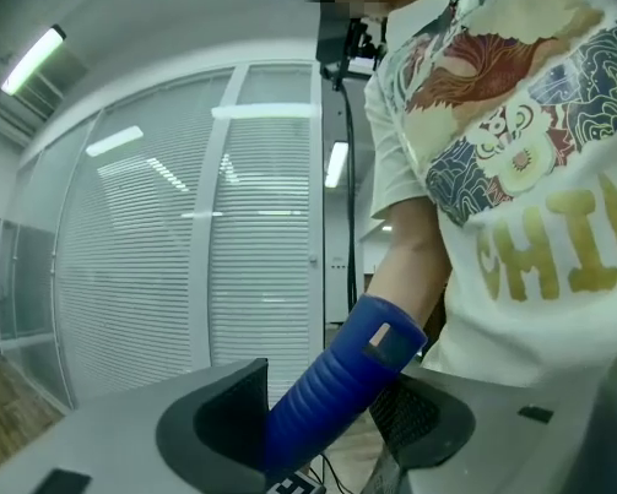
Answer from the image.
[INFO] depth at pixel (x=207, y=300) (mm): 681
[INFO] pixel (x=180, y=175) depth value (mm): 779
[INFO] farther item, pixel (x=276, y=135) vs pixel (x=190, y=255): pixel (x=276, y=135)
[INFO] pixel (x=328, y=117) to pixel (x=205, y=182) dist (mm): 2642
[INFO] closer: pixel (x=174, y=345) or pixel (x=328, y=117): pixel (x=174, y=345)
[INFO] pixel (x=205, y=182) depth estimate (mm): 773
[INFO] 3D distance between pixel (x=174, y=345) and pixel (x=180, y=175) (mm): 771
